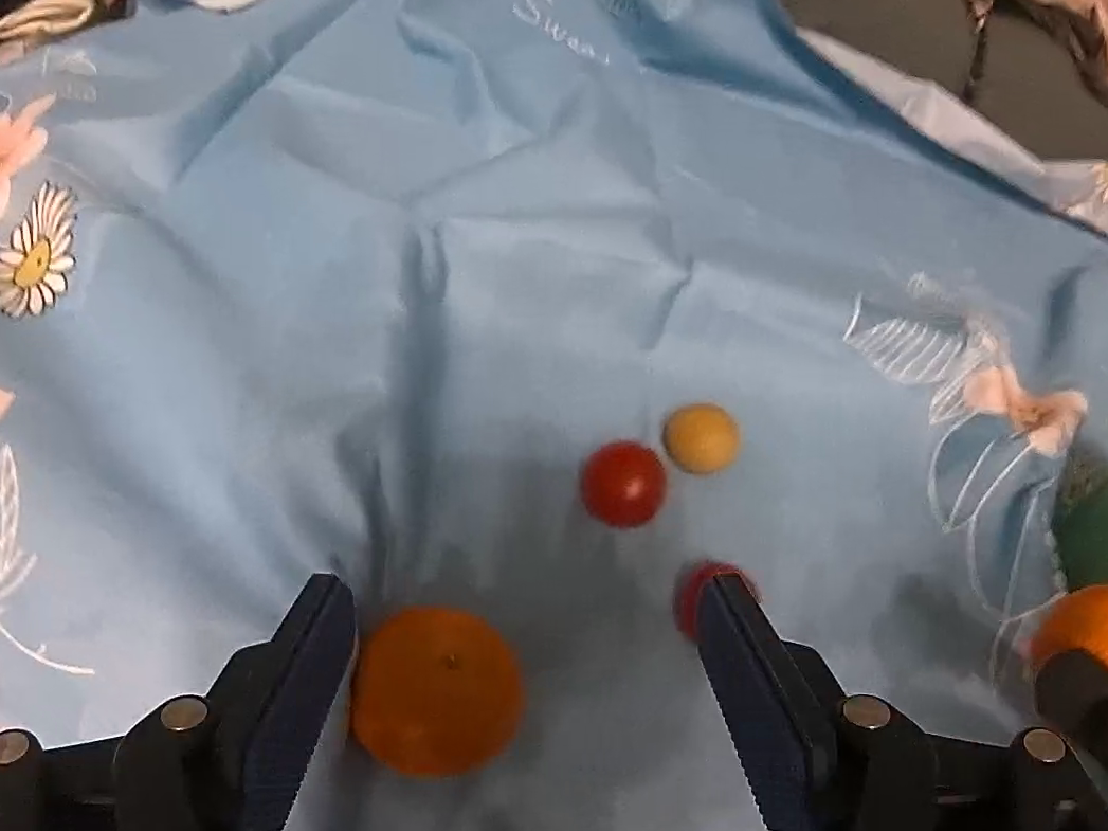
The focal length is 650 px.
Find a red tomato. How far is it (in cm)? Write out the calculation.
Location: (620, 474)
Opposite edges: (623, 440), (623, 527)
Size in pixels = 527 - 440 = 87 px
Real size: about 2.8 cm
Depth = focal length * real size / size in pixels = 650 * 2.8 / 87 = 20.9 cm
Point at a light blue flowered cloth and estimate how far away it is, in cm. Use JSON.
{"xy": [432, 178], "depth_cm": 29.0}
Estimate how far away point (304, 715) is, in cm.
8.5
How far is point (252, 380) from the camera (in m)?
0.197
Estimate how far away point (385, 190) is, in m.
0.279
